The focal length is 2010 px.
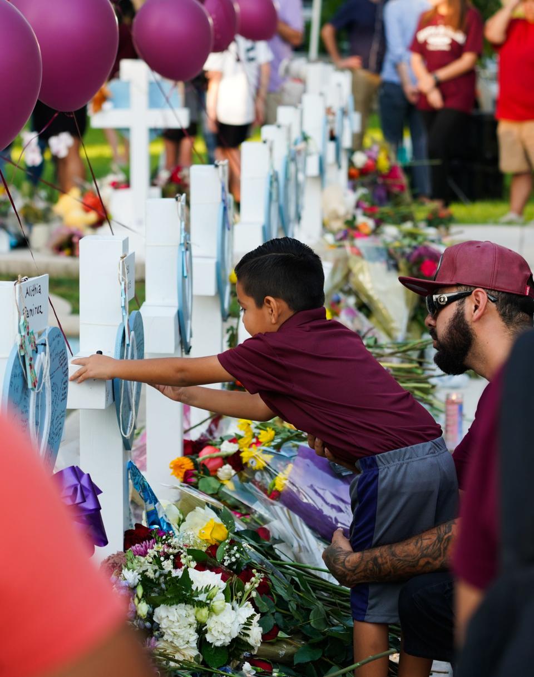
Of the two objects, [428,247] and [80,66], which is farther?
[428,247]

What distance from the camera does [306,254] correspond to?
534 cm

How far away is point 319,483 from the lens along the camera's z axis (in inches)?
238

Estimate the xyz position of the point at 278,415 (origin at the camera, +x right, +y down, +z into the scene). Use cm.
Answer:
(3, 20, 518)

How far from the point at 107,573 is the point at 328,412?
2.54ft

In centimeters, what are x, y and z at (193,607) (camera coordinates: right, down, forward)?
(-15, 56, 421)

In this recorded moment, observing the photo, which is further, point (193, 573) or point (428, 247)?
point (428, 247)

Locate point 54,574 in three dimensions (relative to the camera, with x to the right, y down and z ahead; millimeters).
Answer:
(-178, 199, 1693)

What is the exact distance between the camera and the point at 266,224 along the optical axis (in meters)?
8.47

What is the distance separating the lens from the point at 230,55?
49.1 feet

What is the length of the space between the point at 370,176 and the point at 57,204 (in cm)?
250

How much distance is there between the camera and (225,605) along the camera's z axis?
167 inches

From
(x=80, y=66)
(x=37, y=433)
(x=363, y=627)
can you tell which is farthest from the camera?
(x=80, y=66)

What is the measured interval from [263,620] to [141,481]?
0.58 meters

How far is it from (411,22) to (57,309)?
684 cm

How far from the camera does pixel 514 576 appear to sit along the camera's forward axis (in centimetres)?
190

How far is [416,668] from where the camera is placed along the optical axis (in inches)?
187

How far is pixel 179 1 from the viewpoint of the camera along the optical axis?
793cm

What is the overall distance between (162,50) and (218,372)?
3.41m

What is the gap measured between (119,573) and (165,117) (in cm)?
880

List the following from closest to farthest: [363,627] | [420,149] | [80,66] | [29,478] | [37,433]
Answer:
[29,478] < [37,433] < [363,627] < [80,66] < [420,149]

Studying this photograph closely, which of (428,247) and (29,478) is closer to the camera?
(29,478)

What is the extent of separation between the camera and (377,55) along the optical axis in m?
18.7
